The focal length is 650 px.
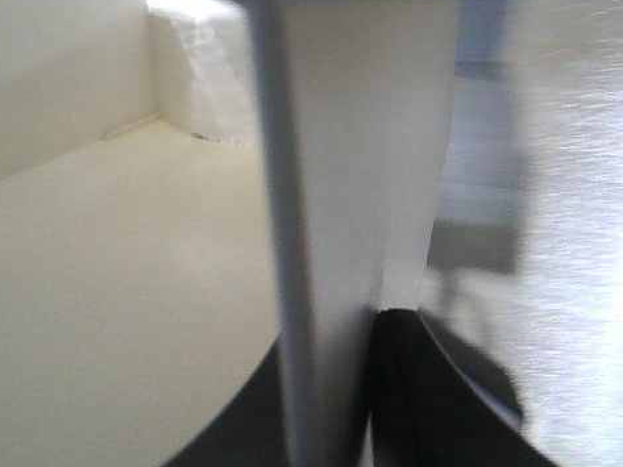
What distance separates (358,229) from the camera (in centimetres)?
9.3

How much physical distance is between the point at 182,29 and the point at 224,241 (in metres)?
0.243

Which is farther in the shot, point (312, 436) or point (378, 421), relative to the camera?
point (378, 421)

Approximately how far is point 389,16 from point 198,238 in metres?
0.387

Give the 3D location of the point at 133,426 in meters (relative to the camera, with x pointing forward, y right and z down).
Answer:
(0.255, -0.066, 0.072)

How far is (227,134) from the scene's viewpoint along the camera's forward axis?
1.960 ft

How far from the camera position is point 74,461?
239 mm

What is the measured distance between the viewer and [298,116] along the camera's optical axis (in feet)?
0.200

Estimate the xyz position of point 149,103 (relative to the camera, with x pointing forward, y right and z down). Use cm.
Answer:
(85.3, -20.8, -16.9)

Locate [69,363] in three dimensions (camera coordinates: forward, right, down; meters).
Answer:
(0.287, -0.101, 0.054)

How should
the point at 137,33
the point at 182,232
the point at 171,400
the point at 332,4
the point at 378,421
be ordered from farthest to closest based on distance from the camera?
the point at 137,33, the point at 182,232, the point at 171,400, the point at 378,421, the point at 332,4

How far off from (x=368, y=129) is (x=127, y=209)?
1.561 ft

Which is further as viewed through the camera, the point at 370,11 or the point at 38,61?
the point at 38,61

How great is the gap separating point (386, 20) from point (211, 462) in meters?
0.062

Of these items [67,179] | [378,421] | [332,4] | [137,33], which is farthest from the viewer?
[137,33]

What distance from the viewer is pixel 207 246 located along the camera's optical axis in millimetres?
444

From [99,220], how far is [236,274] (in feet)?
0.657

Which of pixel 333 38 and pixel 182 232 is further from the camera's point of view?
pixel 182 232

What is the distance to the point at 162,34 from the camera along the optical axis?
759 millimetres

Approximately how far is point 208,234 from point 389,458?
1.211 ft

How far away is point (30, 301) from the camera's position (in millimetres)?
339

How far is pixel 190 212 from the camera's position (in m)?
0.525

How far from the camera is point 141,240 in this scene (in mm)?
466
